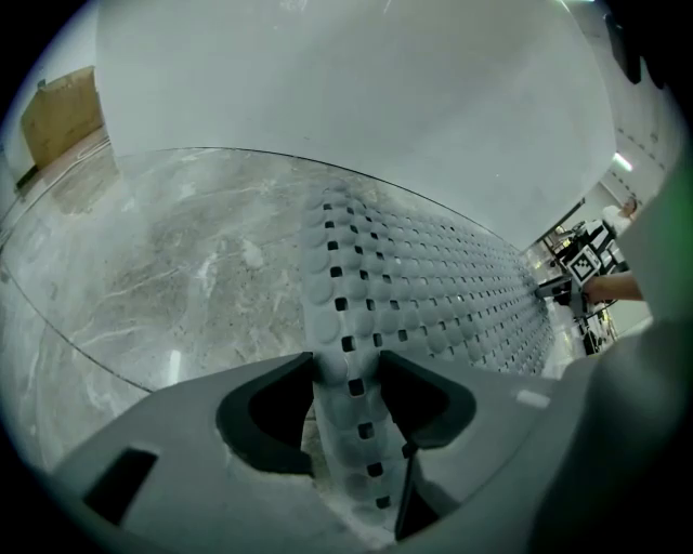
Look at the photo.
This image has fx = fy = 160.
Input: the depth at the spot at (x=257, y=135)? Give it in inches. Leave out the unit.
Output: 8.3
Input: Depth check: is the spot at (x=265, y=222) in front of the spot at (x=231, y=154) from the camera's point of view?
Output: yes
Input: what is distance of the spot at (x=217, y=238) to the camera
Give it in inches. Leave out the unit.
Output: 5.3
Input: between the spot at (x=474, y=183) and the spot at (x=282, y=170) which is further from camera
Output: spot at (x=474, y=183)
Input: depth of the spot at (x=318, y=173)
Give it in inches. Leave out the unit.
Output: 9.4
